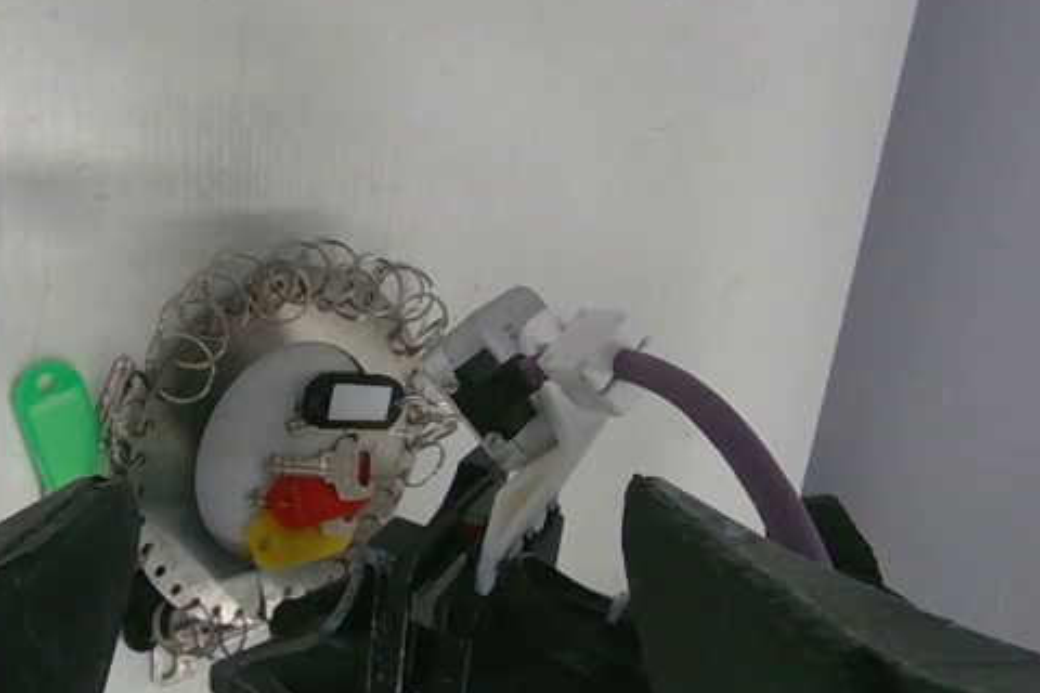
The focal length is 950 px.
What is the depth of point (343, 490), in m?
0.373
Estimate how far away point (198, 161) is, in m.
0.306
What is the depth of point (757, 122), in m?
0.523
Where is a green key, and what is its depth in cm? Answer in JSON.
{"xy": [57, 416], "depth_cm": 29.1}
